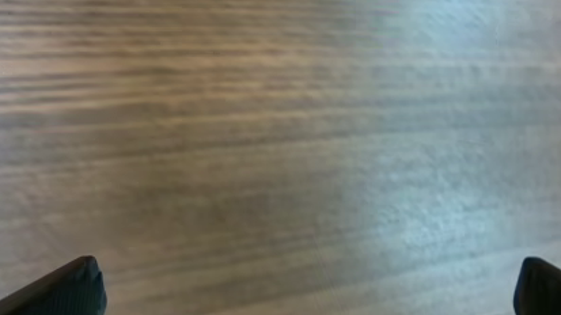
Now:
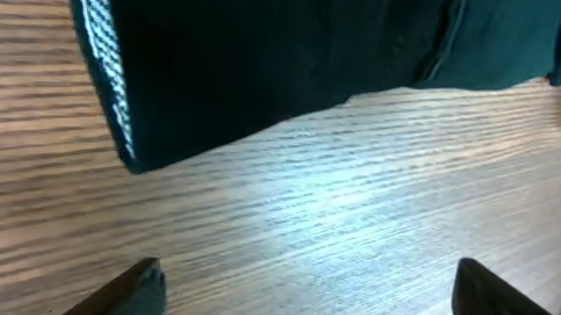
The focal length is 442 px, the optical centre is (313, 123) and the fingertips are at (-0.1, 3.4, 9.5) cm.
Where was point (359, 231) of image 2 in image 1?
[414, 133]
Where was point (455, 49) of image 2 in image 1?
out of view
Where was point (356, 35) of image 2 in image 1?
out of view
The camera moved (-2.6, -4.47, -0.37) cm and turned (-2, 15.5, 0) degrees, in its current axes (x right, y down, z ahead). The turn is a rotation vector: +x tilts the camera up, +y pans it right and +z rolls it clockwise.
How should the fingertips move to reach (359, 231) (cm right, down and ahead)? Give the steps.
Same point in image 1: (414, 133)
Lens distortion: small
With the camera's turn undone = (414, 133) rotated by (2, -15.5, 0) degrees = (293, 117)
Parallax in y = 117 - 231 = -114 px
Pixels from centre = 117 - 123 = -6 px
Depth = (focal length * move down - pixels from centre * move ahead) / parallax = (442 * (-4.47) - (-6) * (-0.37)) / (-114) = (-1975.74 - 2.22) / (-114) = -1977.96 / (-114) = 17.4 cm
Right of the camera = (x - centre x) * depth / focal length = (359 - 313) * 17.4 / 442 = 1.8 cm
Down from the camera = (y - centre y) * depth / focal length = (231 - 123) * 17.4 / 442 = 4.3 cm
From the fingertips = (right, down, depth) - fingertips = (1.8, 4.3, 17.4) - (-0.1, 3.4, 9.5) = (1.9, 0.9, 7.9) cm
Between the fingers? no
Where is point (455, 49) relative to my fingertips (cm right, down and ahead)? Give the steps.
Same point in image 1: out of view, so can't triangulate
Depth by eye: about 12.2 cm
Right of the camera = (x - centre x) * depth / focal length = (455 - 313) * 12.2 / 442 = 3.9 cm
Down from the camera = (y - centre y) * depth / focal length = (49 - 123) * 12.2 / 442 = -2.0 cm
From the fingertips = (right, down, depth) - fingertips = (3.9, -2.0, 12.2) - (-0.1, 3.4, 9.5) = (4.0, -5.4, 2.7) cm
Between the fingers? no
